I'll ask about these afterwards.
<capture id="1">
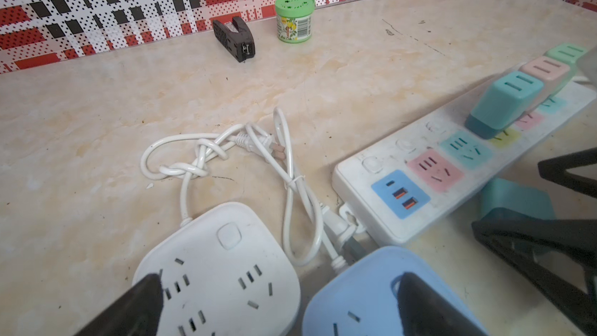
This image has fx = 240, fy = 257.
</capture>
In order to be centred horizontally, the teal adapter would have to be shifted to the left.
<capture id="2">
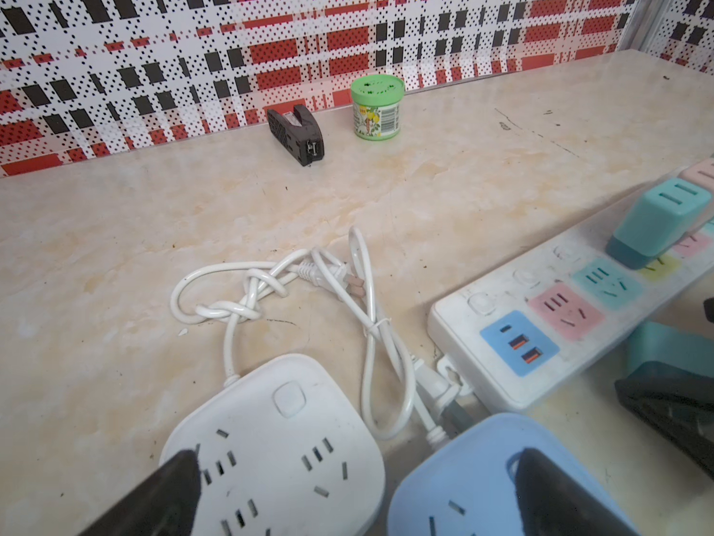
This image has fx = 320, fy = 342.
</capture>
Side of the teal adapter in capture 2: right.
